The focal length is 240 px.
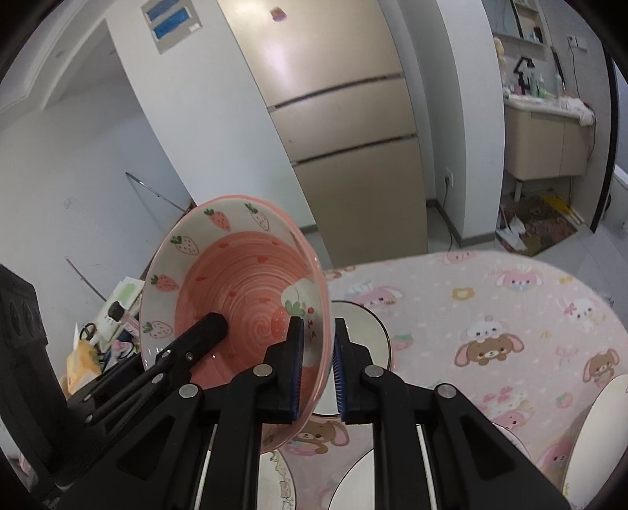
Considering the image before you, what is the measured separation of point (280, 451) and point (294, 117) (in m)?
0.931

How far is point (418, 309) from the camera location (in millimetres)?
298

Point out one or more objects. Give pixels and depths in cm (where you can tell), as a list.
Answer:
- larger white plate (601,428)
- white bowl (363,334): 22.1 cm

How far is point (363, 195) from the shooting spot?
38.37 inches

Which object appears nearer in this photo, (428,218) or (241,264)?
(241,264)

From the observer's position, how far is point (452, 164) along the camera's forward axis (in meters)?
1.045

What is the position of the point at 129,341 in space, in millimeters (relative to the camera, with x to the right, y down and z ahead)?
(-420, 181, 410)

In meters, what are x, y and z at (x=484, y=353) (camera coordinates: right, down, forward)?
(0.205, 0.109, 0.219)

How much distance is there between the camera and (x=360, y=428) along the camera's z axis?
0.703 ft

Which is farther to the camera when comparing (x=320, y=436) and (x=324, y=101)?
(x=324, y=101)

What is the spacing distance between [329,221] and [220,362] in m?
0.986

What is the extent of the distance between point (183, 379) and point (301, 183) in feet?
3.084

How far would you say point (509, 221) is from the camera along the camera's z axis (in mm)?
1178

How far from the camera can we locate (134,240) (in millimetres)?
2224

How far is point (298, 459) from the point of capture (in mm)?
203

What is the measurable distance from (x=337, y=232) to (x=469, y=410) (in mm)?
1093

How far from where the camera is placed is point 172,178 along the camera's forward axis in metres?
2.785

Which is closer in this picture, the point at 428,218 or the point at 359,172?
the point at 359,172
